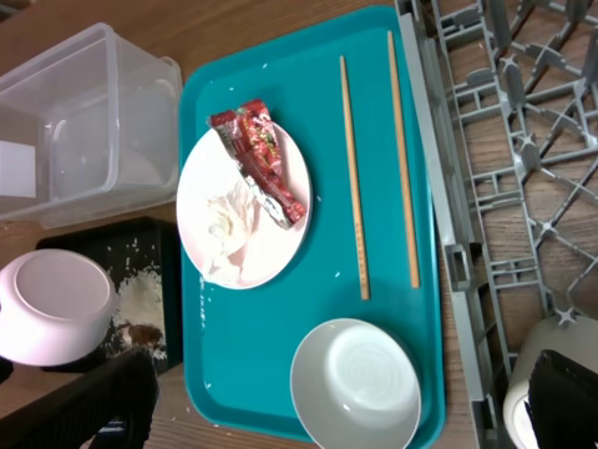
Query: The plate seen at column 211, row 175: how far in front of the fingers, along the direction the hand points? Measure in inches.
Result: 14.9
Query: From the jaws, how far left or right is the plate seen at column 211, row 175? Measure in inches. Use signs: + is right.
Result: -6.1
Query: What's the horizontal offset of the red wrapper seen at column 243, row 126 from the tool tip in this view? Measure in inches. Count right as positive.
Result: -4.0
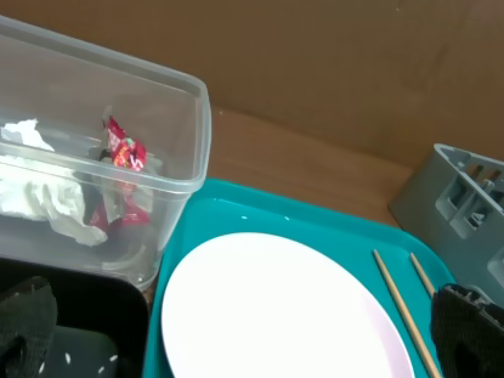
Query: The white tissue seen at column 23, row 189: how far in front of the fingers, along the direction the hand points? Measure in inches.
Result: 6.7
Query: From the jaws, how far left or right is the white tissue seen at column 23, row 189? Measure in inches. Count right as positive.
Result: -6.2
Query: What's the horizontal offset of the plate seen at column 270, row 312 from the tool tip in this view? Measure in inches. Count right as positive.
Result: 0.8
